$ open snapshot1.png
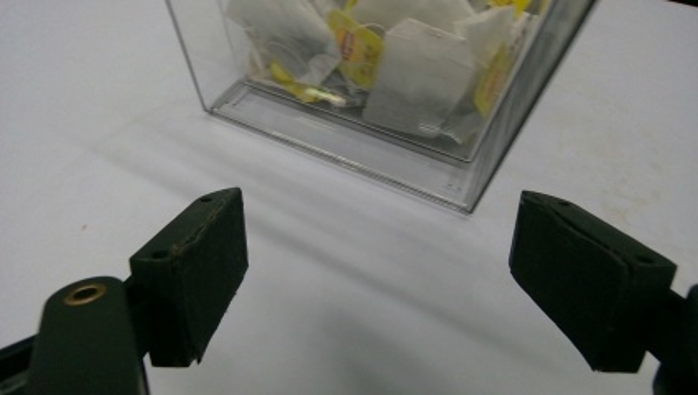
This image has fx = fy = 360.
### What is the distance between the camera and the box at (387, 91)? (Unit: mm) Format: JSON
{"value_mm": 167}

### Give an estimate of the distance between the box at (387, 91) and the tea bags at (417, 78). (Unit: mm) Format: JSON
{"value_mm": 17}

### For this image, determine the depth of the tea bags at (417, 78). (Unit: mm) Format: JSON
{"value_mm": 155}

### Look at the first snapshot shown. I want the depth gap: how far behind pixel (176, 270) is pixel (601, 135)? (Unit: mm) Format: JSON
{"value_mm": 145}

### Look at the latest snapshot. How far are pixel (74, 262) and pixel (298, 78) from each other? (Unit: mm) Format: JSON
{"value_mm": 130}

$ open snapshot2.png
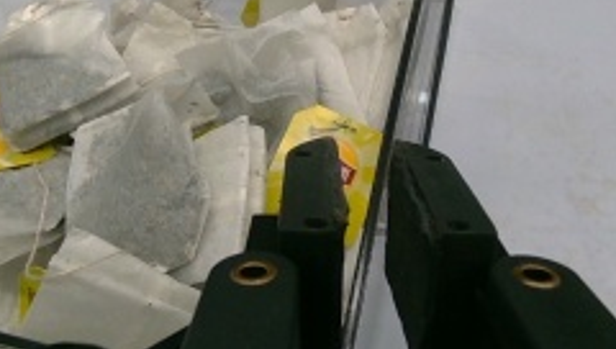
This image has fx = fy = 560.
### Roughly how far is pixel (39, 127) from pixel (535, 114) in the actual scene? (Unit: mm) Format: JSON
{"value_mm": 211}

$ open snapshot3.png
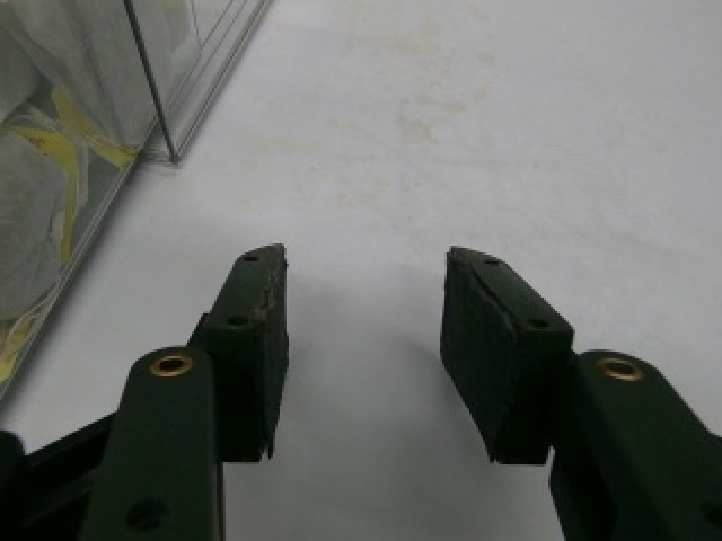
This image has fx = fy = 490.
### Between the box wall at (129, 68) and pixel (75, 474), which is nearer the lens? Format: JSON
{"value": "pixel (75, 474)"}

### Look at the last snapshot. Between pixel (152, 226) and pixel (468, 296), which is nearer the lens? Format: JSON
{"value": "pixel (468, 296)"}

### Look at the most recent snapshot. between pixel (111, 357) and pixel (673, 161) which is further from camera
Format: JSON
{"value": "pixel (673, 161)"}

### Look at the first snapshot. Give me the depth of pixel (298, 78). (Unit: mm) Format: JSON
{"value_mm": 185}

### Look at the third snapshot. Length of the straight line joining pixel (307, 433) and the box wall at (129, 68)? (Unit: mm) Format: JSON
{"value_mm": 97}

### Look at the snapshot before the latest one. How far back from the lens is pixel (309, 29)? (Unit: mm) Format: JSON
{"value_mm": 168}

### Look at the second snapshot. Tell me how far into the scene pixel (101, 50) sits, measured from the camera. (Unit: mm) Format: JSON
{"value_mm": 169}

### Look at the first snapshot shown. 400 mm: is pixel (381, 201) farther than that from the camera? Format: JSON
{"value": false}

